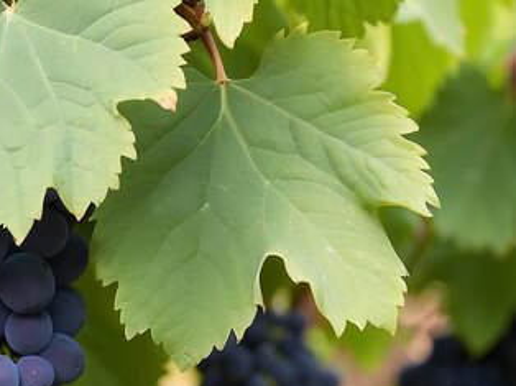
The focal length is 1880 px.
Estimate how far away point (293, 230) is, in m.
0.614
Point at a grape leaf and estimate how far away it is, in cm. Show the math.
Position in the image: (262, 196)
Endpoints: (117, 298), (396, 107)
Apparent size = sqrt((396 - 117)^2 + (298 - 107)^2) = 338 px
Actual size: about 11.1 cm
Distance from the camera = focal length * actual size / apparent size = 1880 * 11.1 / 338 = 61.7 cm
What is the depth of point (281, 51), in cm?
63.6
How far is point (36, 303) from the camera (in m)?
0.609
